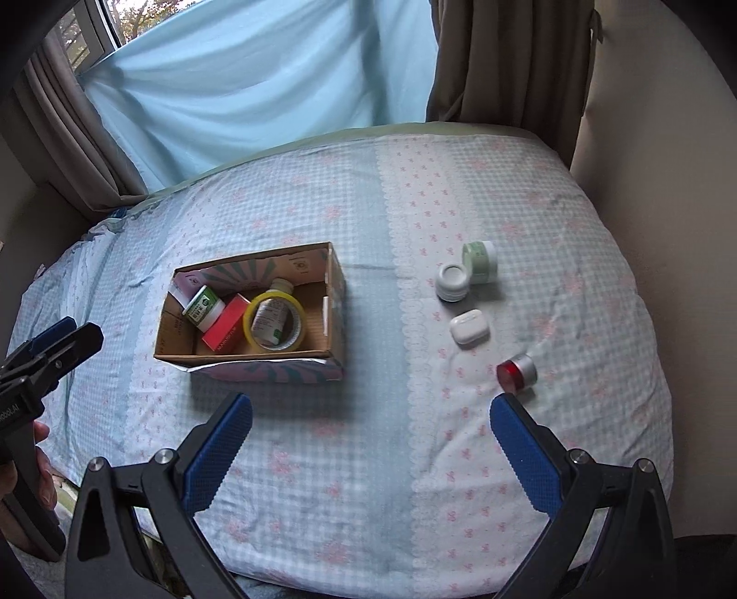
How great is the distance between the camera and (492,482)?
296 mm

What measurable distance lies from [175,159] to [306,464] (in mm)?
1196

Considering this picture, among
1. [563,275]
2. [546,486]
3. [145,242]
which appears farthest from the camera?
[145,242]

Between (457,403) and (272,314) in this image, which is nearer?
(457,403)

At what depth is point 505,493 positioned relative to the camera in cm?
28.5

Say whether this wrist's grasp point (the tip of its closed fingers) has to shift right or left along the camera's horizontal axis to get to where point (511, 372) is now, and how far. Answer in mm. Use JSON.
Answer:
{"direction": "right", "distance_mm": 179}

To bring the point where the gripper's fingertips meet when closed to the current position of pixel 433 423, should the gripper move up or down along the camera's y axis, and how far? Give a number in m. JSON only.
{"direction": "down", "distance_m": 0.107}

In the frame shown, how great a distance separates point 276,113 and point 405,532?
1132 millimetres

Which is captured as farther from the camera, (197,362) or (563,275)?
(563,275)

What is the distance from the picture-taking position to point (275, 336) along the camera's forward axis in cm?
40.6

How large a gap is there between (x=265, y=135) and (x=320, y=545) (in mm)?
1133

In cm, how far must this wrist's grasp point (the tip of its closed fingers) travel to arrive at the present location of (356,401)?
26.4

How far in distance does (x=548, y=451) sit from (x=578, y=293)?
437 mm

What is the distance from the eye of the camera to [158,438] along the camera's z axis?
38.7 centimetres

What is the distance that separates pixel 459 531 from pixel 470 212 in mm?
519

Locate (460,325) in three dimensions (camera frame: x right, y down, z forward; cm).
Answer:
(13.0, 1.4, 38.6)

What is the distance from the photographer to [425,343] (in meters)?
0.399

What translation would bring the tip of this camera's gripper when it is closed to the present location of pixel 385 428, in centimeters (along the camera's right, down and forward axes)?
(2.1, 11.5, 22.8)

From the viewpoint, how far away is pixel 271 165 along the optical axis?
63.5 cm

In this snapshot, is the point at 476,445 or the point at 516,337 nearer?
the point at 476,445

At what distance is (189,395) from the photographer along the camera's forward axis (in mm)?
416

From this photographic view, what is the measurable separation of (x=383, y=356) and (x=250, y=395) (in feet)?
0.705

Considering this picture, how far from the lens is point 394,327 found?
16.36 inches

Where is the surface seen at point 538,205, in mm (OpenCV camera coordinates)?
(341, -221, 466)

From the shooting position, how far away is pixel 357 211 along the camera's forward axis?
0.516 metres

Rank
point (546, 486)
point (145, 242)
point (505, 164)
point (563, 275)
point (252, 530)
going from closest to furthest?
point (546, 486)
point (252, 530)
point (563, 275)
point (505, 164)
point (145, 242)

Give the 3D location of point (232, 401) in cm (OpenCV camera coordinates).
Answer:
(-5.3, 3.4, 9.8)
